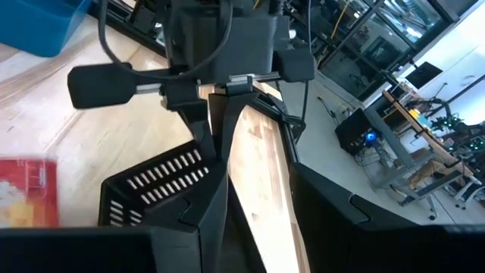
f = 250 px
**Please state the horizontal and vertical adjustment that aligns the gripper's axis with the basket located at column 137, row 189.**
left 0.105 meters, down 0.068 meters

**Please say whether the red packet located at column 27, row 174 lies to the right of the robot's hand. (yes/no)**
no

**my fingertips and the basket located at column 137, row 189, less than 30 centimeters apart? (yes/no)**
yes

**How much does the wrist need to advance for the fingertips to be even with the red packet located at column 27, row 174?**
~0.085 meters

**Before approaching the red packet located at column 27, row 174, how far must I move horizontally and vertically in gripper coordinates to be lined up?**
left 0.191 meters, down 0.047 meters

